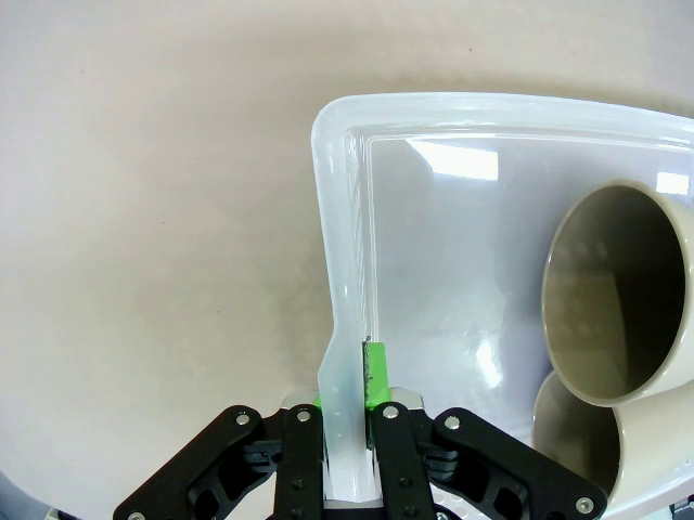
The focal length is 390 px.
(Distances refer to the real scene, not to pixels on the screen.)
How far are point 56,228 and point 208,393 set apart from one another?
132 mm

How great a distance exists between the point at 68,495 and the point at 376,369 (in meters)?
0.41

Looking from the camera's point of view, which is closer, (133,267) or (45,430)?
(133,267)

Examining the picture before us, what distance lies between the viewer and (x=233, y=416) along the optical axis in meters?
0.10

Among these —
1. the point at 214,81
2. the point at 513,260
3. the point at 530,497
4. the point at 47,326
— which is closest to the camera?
the point at 530,497

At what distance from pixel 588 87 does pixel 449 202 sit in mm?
89

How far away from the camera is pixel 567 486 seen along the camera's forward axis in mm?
71

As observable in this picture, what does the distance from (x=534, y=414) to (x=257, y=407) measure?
0.16 metres

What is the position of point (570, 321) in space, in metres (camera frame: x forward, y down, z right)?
(0.166, 0.027, 0.107)

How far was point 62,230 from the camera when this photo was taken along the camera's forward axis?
178mm

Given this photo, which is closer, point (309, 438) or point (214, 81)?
point (309, 438)

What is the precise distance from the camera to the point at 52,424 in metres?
0.24

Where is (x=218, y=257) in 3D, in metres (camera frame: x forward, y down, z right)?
(0.182, -0.004, -0.061)

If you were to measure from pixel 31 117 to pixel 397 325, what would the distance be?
8.94 inches

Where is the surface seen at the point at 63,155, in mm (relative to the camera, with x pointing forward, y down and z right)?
(162, -58, -148)

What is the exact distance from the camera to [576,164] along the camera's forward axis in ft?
0.51

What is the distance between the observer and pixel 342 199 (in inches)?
5.65

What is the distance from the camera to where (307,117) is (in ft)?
0.51

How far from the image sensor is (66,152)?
6.35 inches

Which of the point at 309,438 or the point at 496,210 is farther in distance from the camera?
the point at 496,210

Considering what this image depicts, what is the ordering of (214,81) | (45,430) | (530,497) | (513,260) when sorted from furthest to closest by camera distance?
1. (45,430)
2. (513,260)
3. (214,81)
4. (530,497)

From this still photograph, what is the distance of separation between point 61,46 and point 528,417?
13.12 inches

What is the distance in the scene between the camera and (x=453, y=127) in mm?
151
